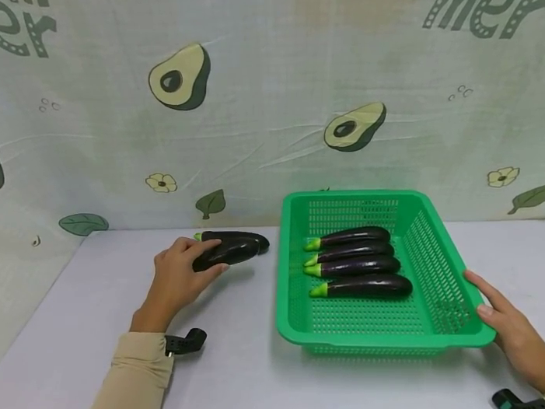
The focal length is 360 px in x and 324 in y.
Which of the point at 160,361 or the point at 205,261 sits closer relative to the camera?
the point at 160,361

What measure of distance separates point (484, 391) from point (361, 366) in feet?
0.521

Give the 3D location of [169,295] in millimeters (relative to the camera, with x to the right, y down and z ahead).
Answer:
(-145, 143, 494)

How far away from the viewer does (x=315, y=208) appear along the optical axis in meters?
0.710

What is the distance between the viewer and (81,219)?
29.32 inches

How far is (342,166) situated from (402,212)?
15.7 cm

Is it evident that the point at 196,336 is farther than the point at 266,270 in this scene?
No

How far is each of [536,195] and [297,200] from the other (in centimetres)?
46.1

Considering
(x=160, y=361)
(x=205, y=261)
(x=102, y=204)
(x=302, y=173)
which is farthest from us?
(x=102, y=204)

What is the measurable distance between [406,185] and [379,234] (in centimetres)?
11.7

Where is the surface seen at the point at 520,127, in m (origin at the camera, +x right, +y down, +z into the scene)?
(0.397, -0.135, 0.573)

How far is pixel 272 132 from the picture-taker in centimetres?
58.3

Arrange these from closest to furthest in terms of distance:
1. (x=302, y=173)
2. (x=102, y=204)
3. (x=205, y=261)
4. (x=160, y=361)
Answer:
1. (x=160, y=361)
2. (x=205, y=261)
3. (x=302, y=173)
4. (x=102, y=204)

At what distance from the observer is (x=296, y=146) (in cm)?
60.1

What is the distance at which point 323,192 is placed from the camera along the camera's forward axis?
68.9 cm

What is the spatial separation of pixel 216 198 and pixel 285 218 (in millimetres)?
163

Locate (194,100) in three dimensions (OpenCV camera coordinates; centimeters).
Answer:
(-11.5, -17.0, 53.7)

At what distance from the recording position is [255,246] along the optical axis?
590 millimetres

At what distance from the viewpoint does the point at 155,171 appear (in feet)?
2.144

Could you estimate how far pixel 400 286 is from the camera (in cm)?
56.6

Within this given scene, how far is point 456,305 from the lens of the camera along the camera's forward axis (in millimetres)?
480

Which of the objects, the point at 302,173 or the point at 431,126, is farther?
the point at 302,173

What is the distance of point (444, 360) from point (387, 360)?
80mm
